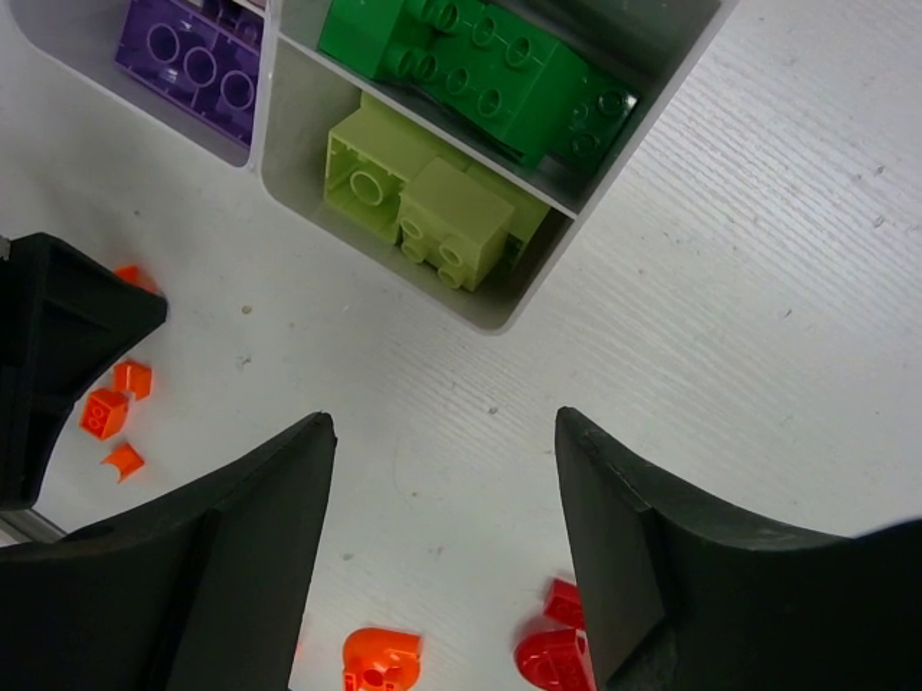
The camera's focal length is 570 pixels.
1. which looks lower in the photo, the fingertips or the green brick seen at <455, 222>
The fingertips.
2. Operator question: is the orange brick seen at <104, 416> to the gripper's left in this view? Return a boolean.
True
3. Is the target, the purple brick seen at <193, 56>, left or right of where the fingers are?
Left.
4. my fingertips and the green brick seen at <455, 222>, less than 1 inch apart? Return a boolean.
False
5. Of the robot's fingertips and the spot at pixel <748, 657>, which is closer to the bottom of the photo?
The spot at pixel <748, 657>.
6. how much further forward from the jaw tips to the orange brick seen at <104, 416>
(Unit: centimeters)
Approx. 8.6 centimeters.
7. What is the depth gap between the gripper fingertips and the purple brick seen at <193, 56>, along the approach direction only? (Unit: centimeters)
Approx. 12.8 centimeters.
